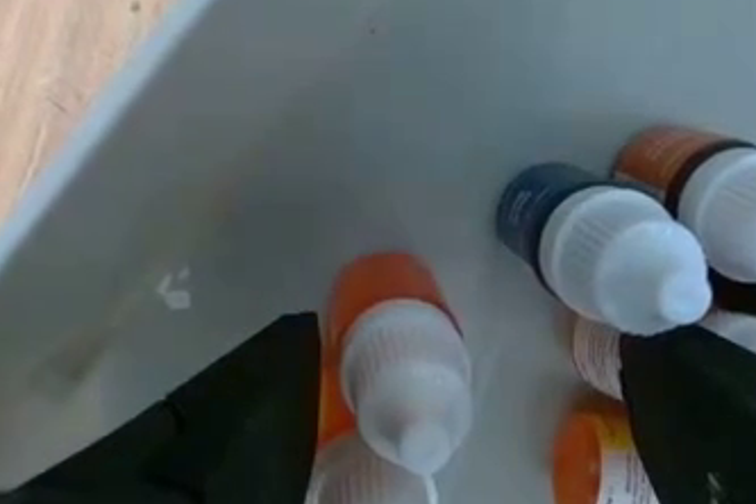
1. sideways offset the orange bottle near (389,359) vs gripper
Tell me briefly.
1.1cm left, roughly.
